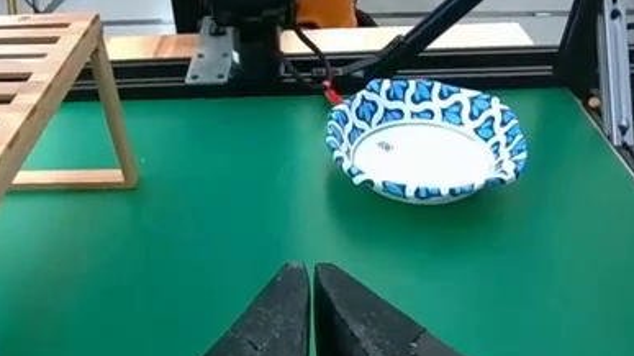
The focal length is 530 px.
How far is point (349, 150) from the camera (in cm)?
54.0
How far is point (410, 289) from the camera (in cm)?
42.5
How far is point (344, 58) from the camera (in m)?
0.68
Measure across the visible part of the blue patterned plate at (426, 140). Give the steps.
True size ≈ 17.9 cm
Edge pixels: (326, 137), (526, 147)
Size in the image = √((526 − 326)² + (147 − 137)²) = 200 px
